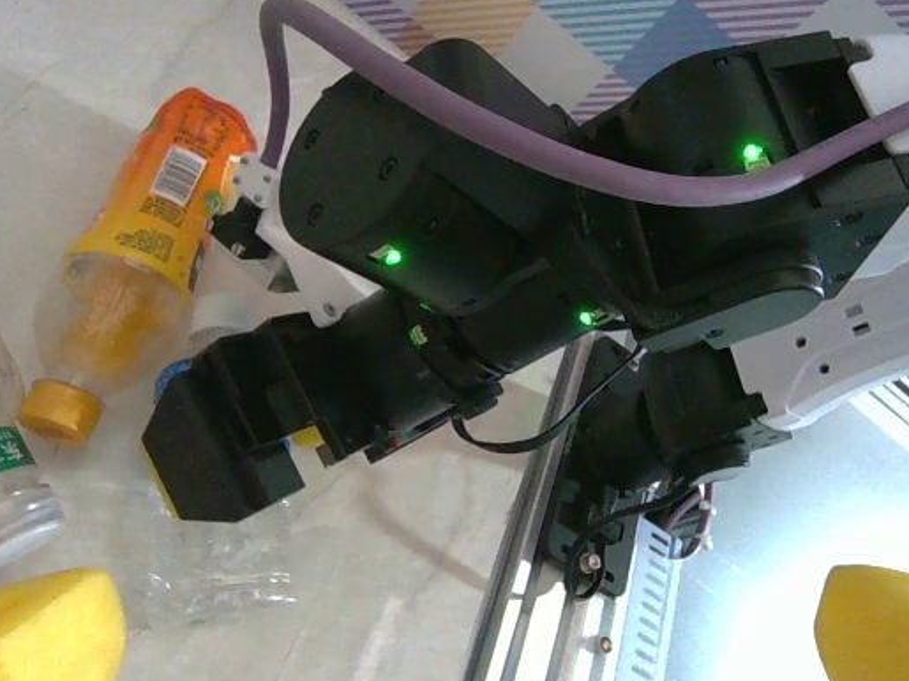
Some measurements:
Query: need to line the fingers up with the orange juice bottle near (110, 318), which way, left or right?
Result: For the orange juice bottle near (110, 318), it's left.
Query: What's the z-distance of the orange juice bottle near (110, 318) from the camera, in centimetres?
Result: Approximately 33.4 cm.
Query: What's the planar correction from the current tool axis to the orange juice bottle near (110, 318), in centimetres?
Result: It's 17.1 cm left and 6.4 cm down.
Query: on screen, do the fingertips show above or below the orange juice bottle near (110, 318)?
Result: The fingertips appear below the orange juice bottle near (110, 318) in the camera image.
